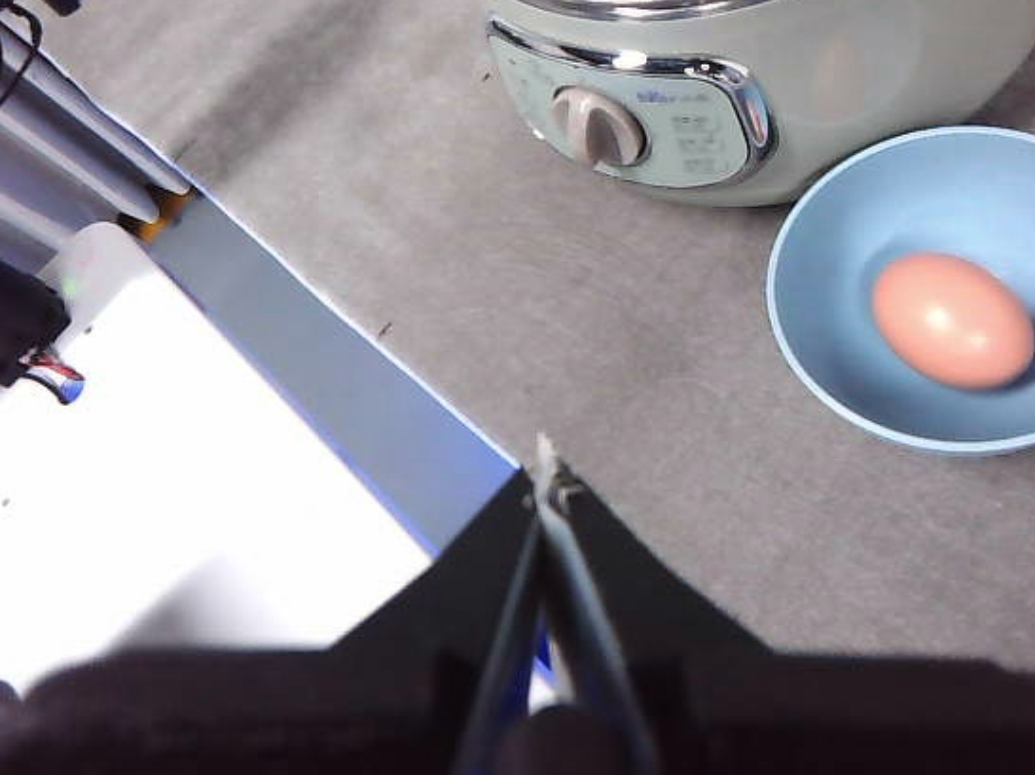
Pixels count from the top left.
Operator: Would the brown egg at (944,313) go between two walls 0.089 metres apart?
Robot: Yes
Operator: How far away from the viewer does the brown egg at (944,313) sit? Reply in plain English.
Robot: Its depth is about 0.302 metres.
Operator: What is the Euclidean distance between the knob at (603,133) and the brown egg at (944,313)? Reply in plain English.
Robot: Around 0.138 metres.
